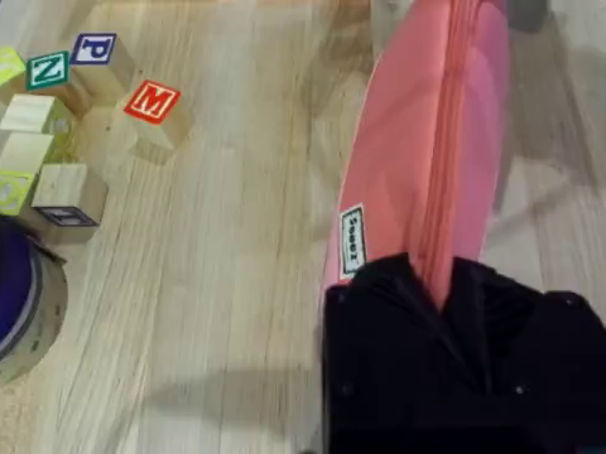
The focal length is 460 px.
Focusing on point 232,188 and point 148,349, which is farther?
point 232,188

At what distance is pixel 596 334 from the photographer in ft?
0.39

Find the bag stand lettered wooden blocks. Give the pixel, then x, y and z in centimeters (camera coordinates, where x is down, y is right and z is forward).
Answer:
[53, 126], at (-6.7, -16.8, 31.3)

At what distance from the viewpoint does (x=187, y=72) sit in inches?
13.86

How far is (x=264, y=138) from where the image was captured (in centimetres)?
32.2

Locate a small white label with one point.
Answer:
(351, 240)

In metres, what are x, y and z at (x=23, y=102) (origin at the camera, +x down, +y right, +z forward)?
(-0.083, -0.188, 0.313)

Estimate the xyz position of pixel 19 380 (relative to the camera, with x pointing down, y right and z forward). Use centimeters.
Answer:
(8.8, -16.3, 26.8)

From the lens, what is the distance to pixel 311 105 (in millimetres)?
329

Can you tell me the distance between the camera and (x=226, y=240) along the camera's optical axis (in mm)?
292

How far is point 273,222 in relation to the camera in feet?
0.97

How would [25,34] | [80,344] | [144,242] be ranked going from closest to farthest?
[80,344]
[144,242]
[25,34]

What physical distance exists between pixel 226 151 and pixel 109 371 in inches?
6.16

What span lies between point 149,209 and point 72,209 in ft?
0.15

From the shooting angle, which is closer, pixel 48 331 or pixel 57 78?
pixel 48 331

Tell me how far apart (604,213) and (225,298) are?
237mm

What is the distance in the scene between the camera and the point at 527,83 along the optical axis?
32.1cm

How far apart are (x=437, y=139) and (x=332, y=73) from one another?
0.603 ft

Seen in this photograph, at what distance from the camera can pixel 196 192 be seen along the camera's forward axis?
30.9 cm
